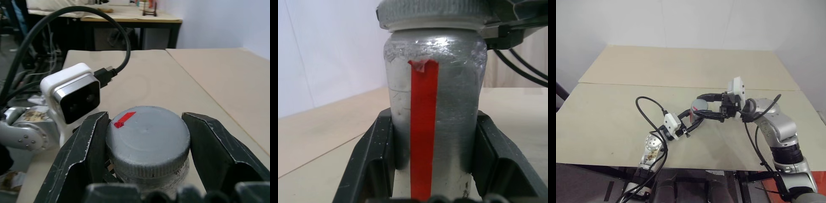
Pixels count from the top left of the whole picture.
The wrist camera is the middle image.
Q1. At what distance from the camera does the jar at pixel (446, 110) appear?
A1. 6.2 cm

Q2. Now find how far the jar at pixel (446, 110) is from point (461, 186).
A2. 4.1 cm

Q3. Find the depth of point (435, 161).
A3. 6.9 cm

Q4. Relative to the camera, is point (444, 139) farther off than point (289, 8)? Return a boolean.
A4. False

